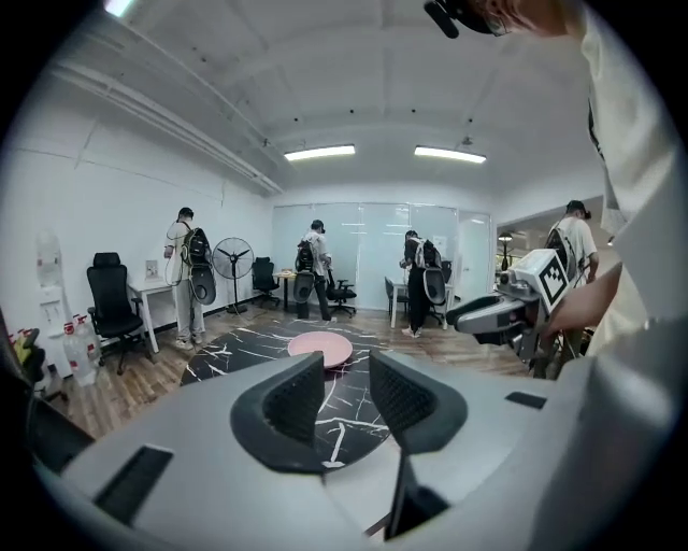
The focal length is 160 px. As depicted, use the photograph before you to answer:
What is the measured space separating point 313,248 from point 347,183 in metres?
1.972

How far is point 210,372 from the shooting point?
1.265 ft

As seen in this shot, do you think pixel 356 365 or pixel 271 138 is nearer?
pixel 356 365

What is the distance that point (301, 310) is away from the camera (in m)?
2.569

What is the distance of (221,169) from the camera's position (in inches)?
90.36

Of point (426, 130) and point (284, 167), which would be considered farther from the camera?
point (284, 167)

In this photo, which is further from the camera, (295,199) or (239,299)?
(295,199)

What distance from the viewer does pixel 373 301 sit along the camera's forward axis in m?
3.492

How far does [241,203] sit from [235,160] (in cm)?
98.8

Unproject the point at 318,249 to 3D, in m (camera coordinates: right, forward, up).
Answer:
(-0.404, 2.375, 0.373)

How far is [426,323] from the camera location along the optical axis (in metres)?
2.676

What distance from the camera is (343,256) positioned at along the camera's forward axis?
349.1 cm

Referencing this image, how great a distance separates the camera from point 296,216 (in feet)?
11.720

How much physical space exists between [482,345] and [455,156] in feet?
9.361

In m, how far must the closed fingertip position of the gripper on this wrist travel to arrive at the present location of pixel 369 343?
0.659

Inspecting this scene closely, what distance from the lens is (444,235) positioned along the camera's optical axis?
315.5 cm

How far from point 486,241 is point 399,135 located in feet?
9.727

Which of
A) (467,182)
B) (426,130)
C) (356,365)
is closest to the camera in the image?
(356,365)

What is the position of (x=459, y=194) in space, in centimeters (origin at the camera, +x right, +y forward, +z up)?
(254.9, 300.0, 179.8)

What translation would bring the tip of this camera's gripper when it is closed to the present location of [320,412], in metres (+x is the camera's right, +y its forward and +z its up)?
(-0.071, 0.223, -0.295)

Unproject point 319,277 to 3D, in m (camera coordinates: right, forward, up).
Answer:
(-0.393, 2.421, -0.043)

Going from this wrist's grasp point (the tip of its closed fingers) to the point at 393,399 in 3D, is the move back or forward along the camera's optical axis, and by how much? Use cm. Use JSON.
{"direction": "back", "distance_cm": 3.8}

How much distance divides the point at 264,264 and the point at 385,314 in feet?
9.382

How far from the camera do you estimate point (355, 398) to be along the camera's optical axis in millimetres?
388

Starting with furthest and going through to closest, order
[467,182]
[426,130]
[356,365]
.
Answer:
[467,182] → [426,130] → [356,365]

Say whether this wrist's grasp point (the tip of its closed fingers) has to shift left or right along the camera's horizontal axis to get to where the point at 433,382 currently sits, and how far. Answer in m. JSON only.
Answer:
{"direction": "right", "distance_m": 0.028}

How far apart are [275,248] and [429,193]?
147.38 inches
